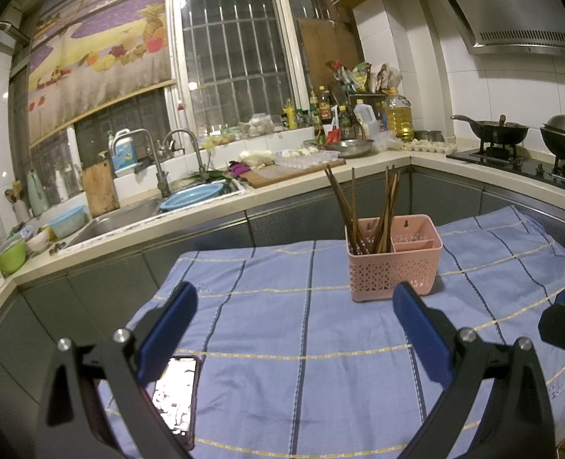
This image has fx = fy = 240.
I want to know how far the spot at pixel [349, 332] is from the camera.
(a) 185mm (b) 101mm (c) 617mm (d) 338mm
(d)

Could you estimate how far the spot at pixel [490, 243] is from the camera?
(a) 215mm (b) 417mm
(b)

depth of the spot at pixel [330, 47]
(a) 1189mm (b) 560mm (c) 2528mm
(a)

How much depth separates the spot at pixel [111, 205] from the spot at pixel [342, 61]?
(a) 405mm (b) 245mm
(b)

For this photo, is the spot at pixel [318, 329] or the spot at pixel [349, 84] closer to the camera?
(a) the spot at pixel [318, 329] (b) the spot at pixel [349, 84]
(a)

